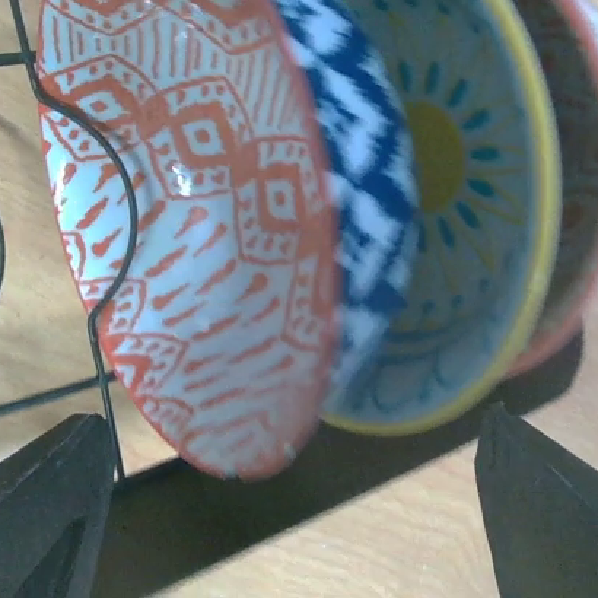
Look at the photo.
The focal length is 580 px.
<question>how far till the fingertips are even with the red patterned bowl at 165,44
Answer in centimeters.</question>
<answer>Looks like 8.5 cm.</answer>
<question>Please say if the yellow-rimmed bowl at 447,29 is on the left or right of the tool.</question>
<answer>Right for the yellow-rimmed bowl at 447,29.</answer>
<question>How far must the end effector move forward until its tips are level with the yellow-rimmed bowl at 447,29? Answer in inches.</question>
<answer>3.0 in in the pointing direction.</answer>
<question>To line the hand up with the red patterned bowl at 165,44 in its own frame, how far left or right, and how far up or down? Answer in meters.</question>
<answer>It's 0.034 m to the left and 0.054 m up in the gripper's frame.</answer>
